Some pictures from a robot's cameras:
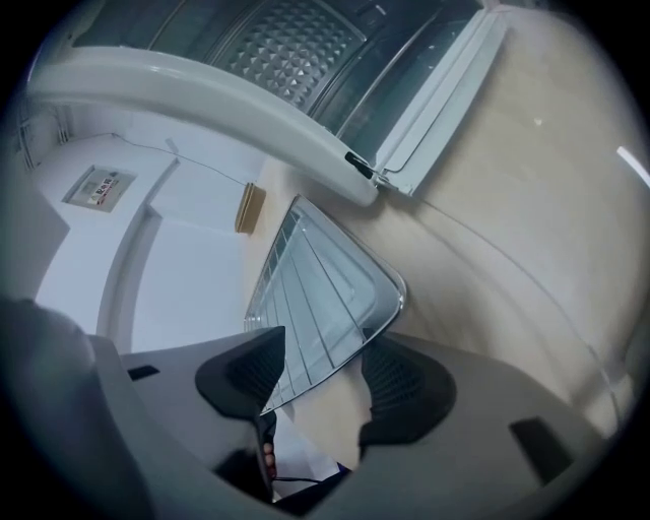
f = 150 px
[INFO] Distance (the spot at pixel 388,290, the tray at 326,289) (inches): 3.0
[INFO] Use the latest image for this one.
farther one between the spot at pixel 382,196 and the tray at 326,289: tray at 326,289
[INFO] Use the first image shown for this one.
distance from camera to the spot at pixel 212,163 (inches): 46.7
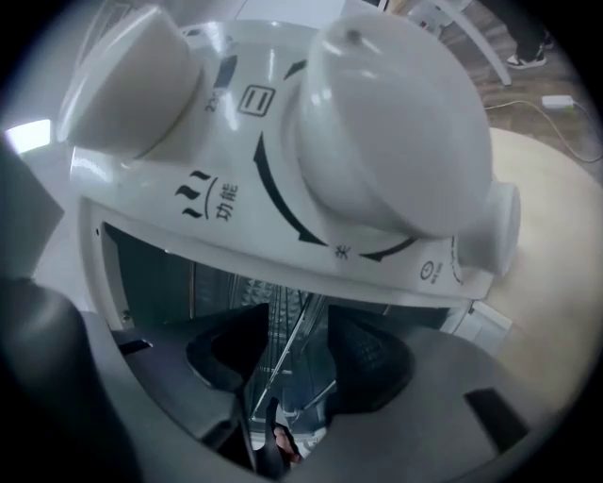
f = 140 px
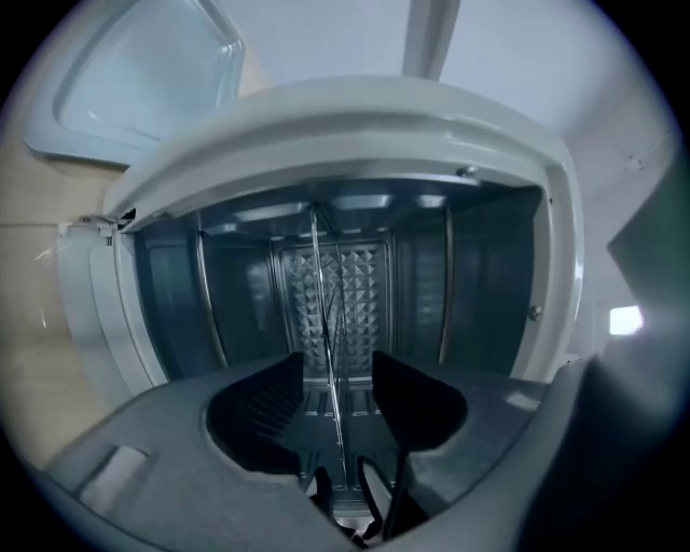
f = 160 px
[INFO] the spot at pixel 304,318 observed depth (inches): 12.0
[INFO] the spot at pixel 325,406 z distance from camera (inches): 10.4
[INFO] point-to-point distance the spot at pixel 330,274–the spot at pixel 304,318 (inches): 4.0
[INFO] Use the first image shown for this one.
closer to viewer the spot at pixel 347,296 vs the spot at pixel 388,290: spot at pixel 388,290
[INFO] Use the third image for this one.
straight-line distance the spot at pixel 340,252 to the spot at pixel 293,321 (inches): 6.3
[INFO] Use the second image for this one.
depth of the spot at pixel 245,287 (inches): 12.1
